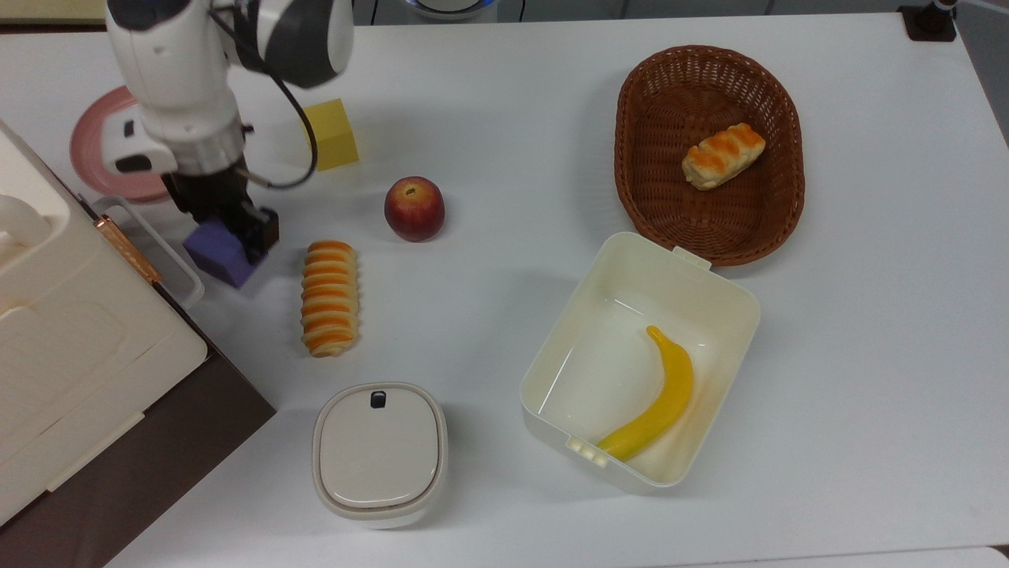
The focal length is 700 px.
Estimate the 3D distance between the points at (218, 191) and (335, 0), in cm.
22.7
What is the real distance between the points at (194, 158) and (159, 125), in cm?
4.2
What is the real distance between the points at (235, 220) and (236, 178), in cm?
6.6
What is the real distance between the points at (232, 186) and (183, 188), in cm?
4.8
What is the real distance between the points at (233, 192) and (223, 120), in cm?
10.1
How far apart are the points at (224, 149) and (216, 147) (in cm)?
1.1
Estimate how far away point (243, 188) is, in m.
0.744
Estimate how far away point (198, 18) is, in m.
0.572
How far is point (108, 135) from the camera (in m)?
0.666
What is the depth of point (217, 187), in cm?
71.2
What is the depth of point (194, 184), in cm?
70.4
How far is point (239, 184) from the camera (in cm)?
73.3
